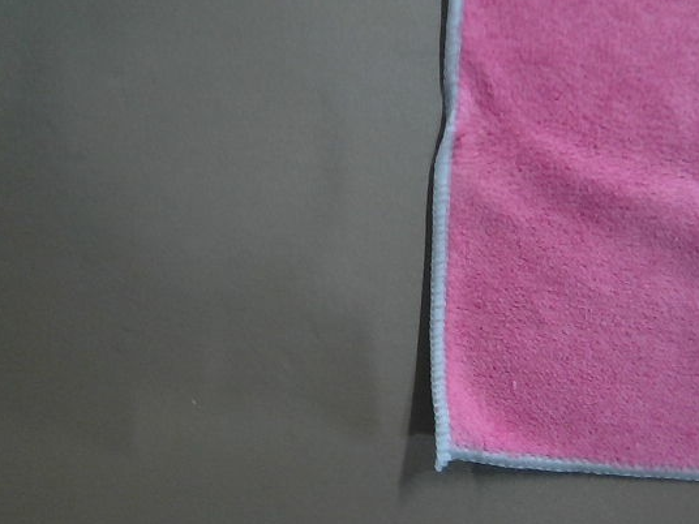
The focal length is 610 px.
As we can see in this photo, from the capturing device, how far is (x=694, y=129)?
0.811ft

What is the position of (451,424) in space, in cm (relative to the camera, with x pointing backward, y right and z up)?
(-23.2, 4.0, -6.3)

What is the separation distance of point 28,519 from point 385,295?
0.512 ft

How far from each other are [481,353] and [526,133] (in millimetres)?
90

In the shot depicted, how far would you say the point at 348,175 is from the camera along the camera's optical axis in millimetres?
239

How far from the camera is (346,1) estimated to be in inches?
9.56

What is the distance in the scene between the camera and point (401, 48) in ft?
0.798

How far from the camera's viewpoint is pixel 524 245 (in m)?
0.239

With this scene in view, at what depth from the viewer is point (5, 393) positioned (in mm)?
226

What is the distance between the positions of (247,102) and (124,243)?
0.071m

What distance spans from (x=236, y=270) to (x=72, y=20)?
0.113 metres

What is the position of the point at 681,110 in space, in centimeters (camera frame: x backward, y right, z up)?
(-24.7, 13.7, 6.3)

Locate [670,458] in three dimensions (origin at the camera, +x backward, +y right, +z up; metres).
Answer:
(-0.239, 0.130, -0.079)

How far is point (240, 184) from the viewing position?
0.774 ft

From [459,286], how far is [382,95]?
0.266 ft

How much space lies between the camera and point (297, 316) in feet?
0.770

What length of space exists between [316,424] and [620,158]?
0.161 meters

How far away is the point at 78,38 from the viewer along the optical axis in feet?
0.771
